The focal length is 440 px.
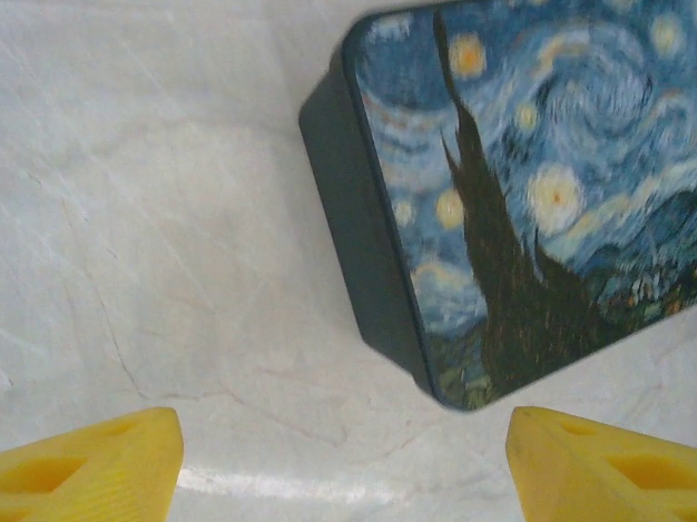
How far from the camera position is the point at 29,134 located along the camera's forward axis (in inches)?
6.48

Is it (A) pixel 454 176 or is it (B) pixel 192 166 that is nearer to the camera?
(A) pixel 454 176

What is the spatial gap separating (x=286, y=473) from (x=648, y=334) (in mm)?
230

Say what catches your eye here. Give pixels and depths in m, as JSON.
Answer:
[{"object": "box", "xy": [548, 197], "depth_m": 0.147}]

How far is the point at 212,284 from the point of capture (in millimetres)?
188

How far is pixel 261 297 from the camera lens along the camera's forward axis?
0.195 metres

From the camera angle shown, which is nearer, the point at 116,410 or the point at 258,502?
the point at 116,410

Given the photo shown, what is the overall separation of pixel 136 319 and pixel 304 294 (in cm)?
7.2

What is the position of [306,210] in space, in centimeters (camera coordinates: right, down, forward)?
(-1.9, -2.3, 20.0)

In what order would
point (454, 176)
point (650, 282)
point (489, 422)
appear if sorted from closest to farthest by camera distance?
point (454, 176) < point (650, 282) < point (489, 422)

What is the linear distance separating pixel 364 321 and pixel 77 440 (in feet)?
0.434

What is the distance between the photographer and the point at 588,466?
2.59 inches

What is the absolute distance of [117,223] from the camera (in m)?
0.176

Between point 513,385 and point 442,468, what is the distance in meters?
0.106

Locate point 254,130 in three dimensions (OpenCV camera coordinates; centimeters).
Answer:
(-4.1, -5.7, 19.0)

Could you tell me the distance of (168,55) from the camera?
0.178 metres

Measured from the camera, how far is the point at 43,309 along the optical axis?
6.66 inches

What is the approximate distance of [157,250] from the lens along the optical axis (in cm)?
18.1
